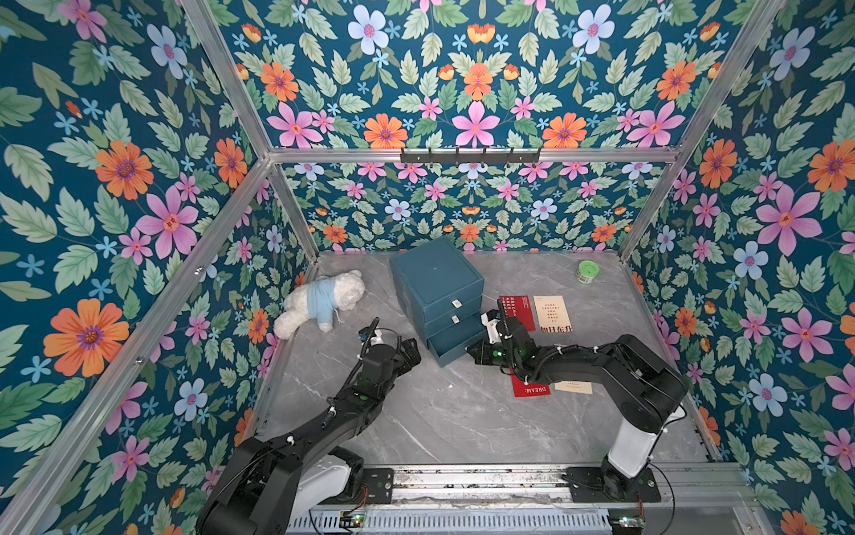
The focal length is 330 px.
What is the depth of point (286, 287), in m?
1.098
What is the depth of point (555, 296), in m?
1.109
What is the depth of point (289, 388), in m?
0.901
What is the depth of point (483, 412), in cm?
86.1
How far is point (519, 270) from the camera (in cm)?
117.6
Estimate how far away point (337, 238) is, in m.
1.211
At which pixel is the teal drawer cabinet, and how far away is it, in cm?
(444, 290), 83.1 cm
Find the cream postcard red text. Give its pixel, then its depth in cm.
(552, 312), 106.0 cm
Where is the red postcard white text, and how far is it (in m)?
(518, 306), 1.073 m
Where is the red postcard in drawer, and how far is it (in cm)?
(520, 388), 90.0 cm
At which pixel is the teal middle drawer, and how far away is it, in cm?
(452, 323), 92.2 cm
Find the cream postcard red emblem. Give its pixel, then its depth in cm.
(563, 384), 90.3 cm
